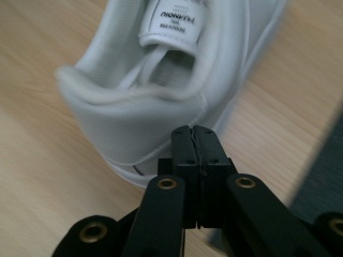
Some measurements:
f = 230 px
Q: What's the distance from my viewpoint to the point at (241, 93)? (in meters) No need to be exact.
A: 0.23 m.
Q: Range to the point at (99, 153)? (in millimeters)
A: 191 mm.
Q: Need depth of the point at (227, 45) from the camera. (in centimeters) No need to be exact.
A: 14 cm.
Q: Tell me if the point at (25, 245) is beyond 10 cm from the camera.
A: Yes.
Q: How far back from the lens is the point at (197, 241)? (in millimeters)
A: 186 mm.
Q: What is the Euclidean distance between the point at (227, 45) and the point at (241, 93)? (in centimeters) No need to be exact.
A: 10 cm.
